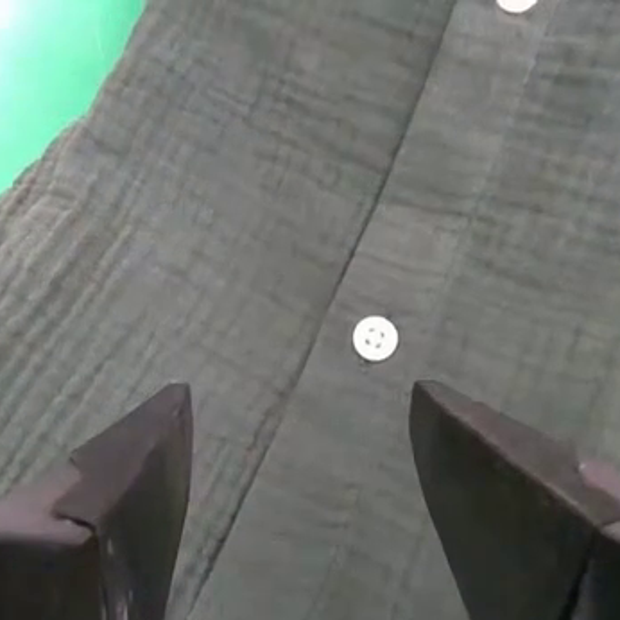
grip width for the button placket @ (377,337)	11mm.
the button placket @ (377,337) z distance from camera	142mm.
